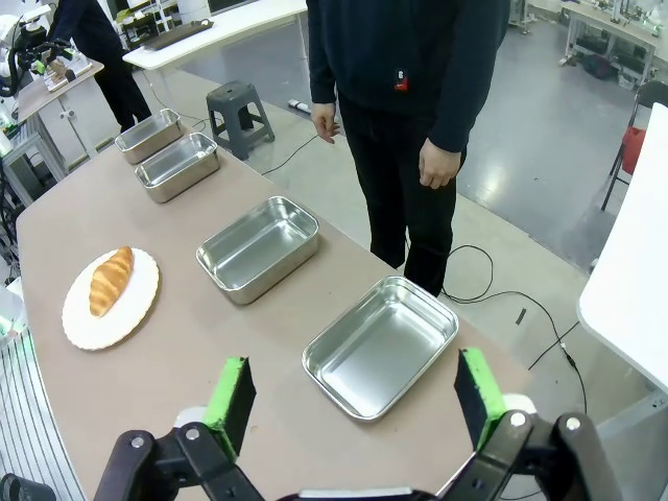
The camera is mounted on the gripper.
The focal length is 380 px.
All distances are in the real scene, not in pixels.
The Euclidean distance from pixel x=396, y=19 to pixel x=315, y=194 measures 59.2 in.
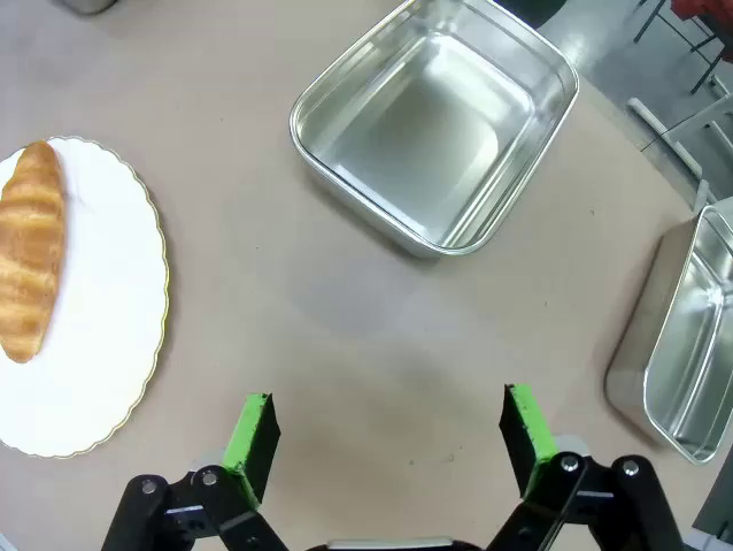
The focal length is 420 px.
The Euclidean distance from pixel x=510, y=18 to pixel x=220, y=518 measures 12.6 in.
